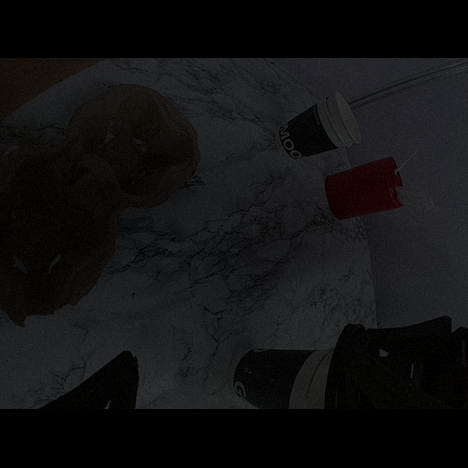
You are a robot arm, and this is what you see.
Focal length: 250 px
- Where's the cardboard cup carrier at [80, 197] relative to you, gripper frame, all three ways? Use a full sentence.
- In gripper coordinates, the offset from the fingertips to the cardboard cup carrier at [80, 197] is 0.106 m left, 0.053 m up and 0.076 m forward.
